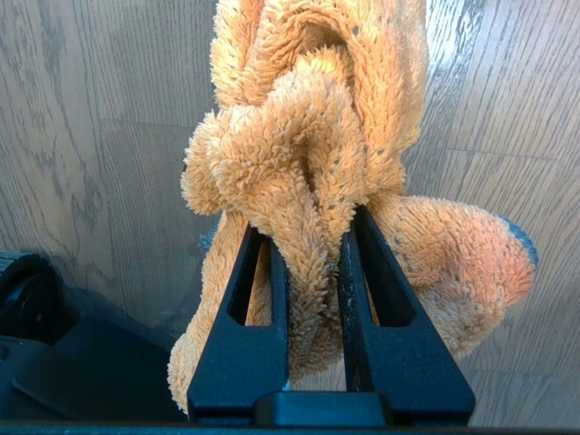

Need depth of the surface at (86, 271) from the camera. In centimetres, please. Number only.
50.6
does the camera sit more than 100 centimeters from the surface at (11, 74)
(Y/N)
N
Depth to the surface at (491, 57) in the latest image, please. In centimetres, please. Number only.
39.7
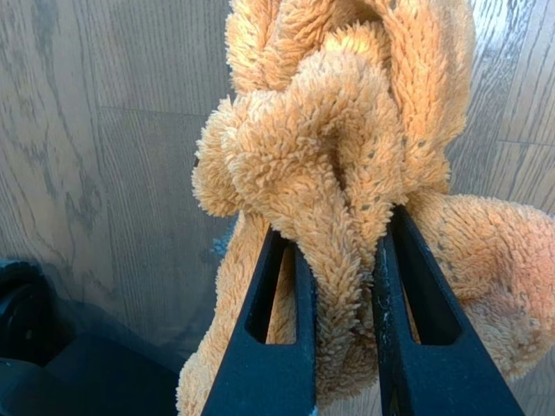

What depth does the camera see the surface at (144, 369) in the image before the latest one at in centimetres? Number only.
46.2
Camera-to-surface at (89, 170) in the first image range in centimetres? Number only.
44.6
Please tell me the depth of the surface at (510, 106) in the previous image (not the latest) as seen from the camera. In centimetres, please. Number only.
41.8
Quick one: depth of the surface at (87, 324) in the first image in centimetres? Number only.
47.8
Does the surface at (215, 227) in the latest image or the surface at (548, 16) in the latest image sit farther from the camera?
surface at (215, 227) in the latest image
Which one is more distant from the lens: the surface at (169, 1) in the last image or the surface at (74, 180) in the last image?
surface at (74, 180) in the last image
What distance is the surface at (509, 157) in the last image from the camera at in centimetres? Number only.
42.7
